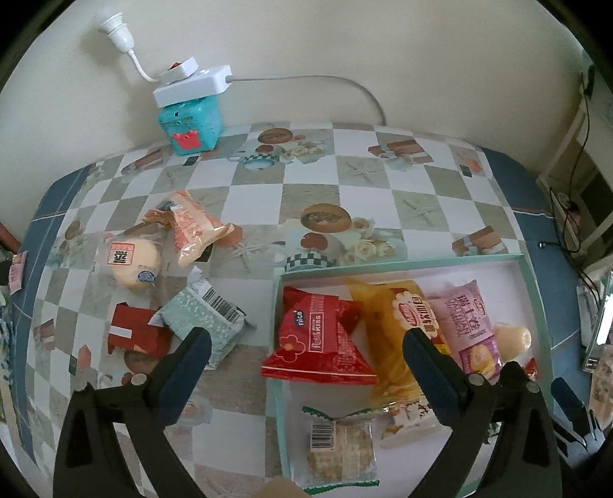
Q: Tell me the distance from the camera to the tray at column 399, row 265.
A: Around 193 mm
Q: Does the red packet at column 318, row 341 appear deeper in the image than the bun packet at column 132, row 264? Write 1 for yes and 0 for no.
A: 0
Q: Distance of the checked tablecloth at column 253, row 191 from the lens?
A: Around 267 mm
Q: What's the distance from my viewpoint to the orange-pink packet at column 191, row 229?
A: Around 200 mm
